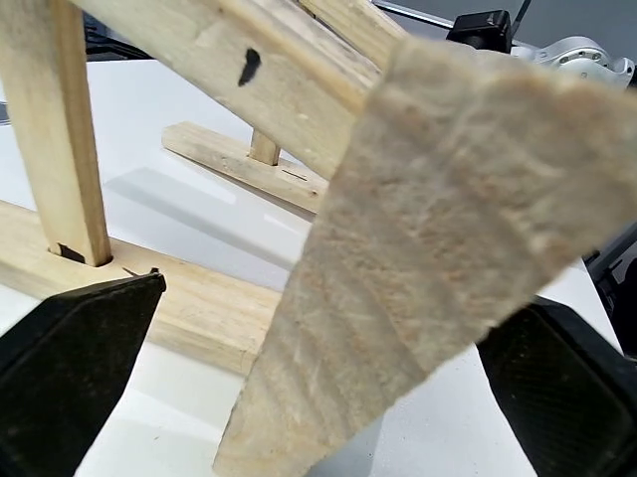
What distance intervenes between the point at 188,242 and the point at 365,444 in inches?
6.47

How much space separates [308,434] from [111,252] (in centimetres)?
13.6

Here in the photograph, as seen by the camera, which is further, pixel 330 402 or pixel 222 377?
pixel 222 377

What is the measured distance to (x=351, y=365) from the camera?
6.6 cm

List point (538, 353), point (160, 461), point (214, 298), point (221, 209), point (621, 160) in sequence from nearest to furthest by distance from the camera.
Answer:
1. point (621, 160)
2. point (538, 353)
3. point (160, 461)
4. point (214, 298)
5. point (221, 209)

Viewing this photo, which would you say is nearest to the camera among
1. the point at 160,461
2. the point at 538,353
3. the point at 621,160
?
the point at 621,160

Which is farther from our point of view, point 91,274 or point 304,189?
point 304,189

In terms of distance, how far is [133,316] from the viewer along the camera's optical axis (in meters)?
0.081

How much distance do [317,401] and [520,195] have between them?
60 mm

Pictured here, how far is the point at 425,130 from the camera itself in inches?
1.76

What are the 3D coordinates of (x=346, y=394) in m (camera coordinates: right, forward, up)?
(0.006, 0.068, -0.030)

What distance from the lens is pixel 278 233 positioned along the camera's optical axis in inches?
9.67

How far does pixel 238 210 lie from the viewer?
0.255 m

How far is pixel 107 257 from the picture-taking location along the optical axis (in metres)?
0.149

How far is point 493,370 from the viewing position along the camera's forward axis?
0.078 meters

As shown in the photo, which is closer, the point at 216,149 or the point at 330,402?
the point at 330,402

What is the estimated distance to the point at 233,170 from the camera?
0.285m

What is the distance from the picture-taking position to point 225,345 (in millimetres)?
137

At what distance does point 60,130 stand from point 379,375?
0.422 ft

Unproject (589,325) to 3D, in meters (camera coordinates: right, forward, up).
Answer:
(0.056, 0.062, -0.013)

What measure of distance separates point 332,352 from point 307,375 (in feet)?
0.033

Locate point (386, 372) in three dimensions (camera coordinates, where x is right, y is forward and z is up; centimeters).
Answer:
(1.4, 6.4, -2.4)
